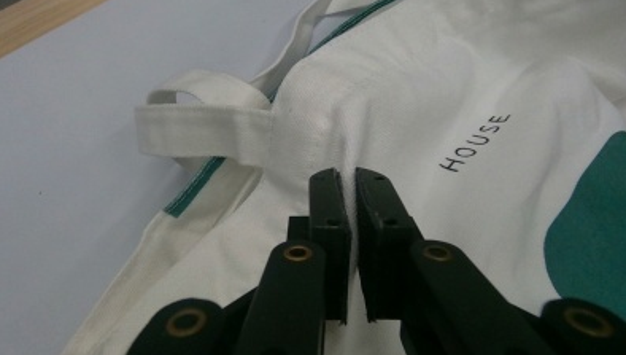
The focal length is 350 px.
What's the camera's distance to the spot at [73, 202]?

206 millimetres

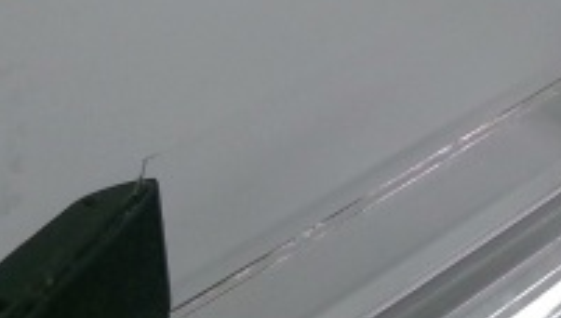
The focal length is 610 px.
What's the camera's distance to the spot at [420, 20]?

318 millimetres

